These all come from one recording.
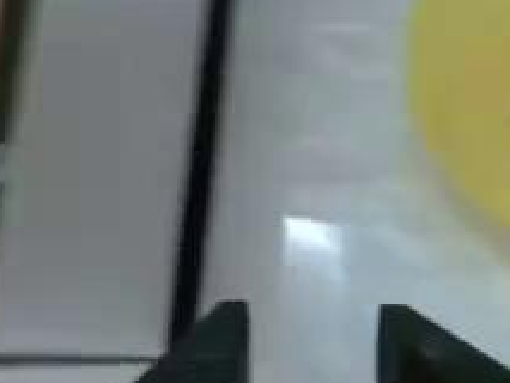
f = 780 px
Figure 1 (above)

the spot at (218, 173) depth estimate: 11 inches
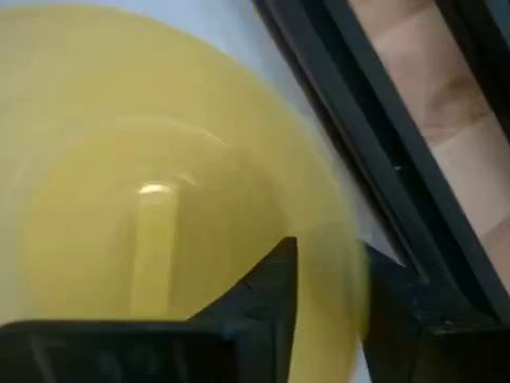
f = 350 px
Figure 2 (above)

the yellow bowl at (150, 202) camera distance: 5 inches
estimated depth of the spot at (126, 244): 5 inches
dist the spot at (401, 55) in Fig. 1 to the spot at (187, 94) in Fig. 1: 3 inches
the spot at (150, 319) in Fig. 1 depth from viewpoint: 11 inches
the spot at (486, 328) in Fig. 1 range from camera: 10 inches
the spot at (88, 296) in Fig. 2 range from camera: 5 inches
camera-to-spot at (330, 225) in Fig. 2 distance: 5 inches
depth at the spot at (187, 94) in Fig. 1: 12 inches
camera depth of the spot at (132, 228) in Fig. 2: 5 inches
